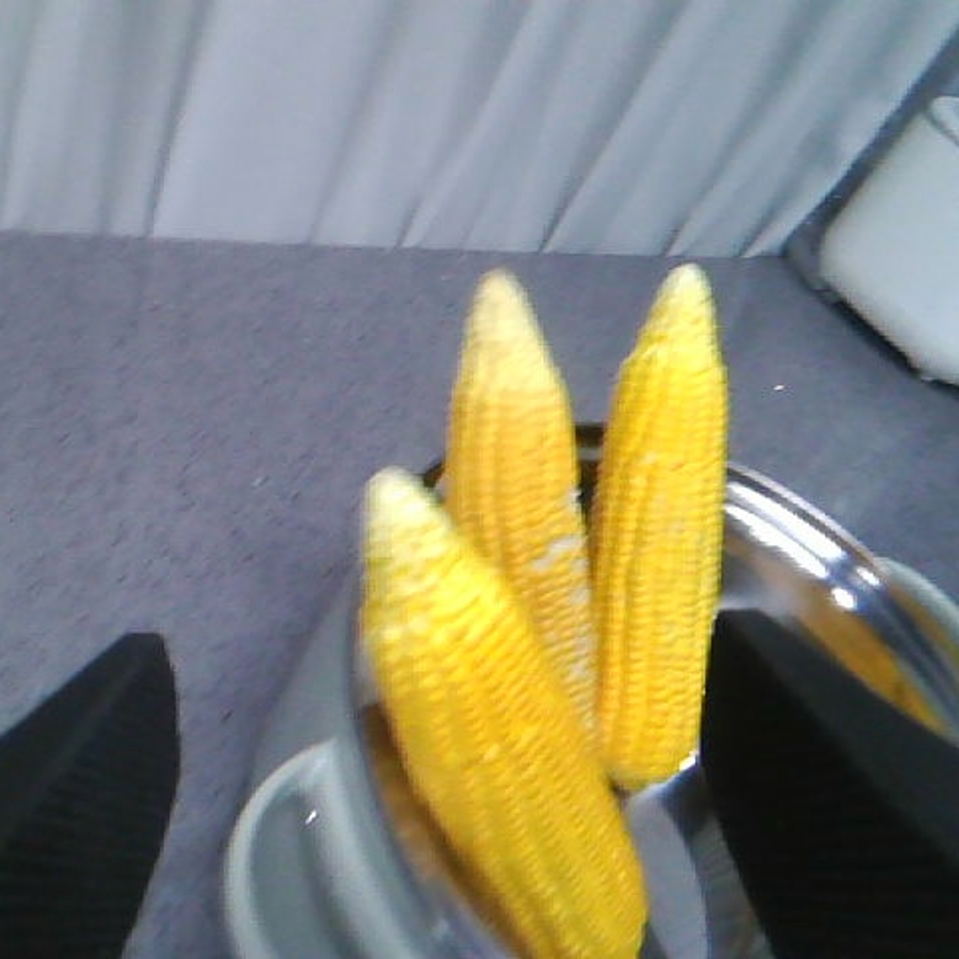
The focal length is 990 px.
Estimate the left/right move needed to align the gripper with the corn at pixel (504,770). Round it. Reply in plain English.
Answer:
The left/right gap between the gripper fingers and the corn at pixel (504,770) measures 2 centimetres right.
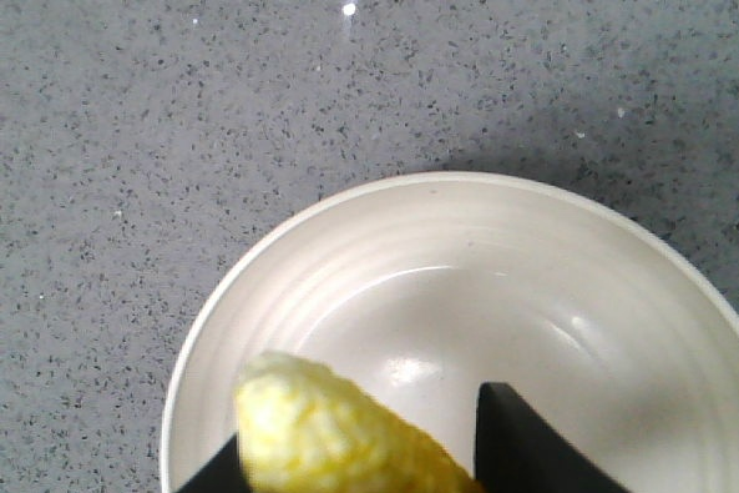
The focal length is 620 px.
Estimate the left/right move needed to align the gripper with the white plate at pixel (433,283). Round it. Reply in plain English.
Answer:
The left/right gap between the gripper fingers and the white plate at pixel (433,283) measures 2 centimetres right.
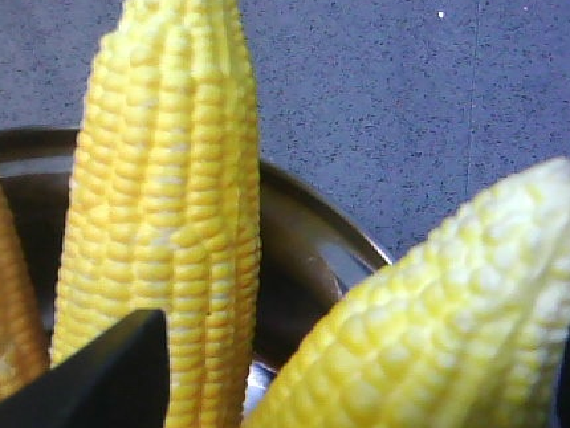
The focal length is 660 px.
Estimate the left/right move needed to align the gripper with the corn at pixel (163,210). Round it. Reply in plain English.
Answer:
The left/right gap between the gripper fingers and the corn at pixel (163,210) measures 5 centimetres left.
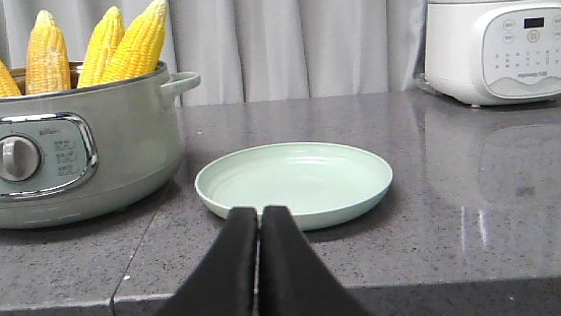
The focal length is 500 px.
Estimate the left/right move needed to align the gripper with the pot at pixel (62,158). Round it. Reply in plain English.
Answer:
The left/right gap between the gripper fingers and the pot at pixel (62,158) measures 17 centimetres left.
